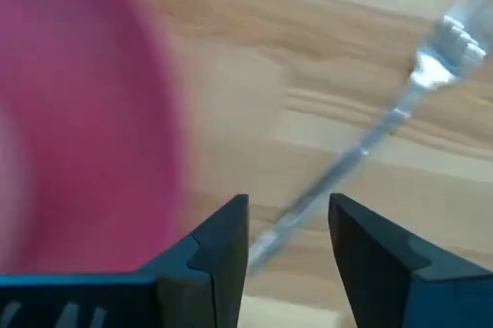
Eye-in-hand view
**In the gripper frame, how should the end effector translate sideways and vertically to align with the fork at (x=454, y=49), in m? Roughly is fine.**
It's 0.09 m right and 0.05 m up in the gripper's frame.

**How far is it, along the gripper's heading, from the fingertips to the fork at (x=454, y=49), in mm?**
79 mm from the fingertips.

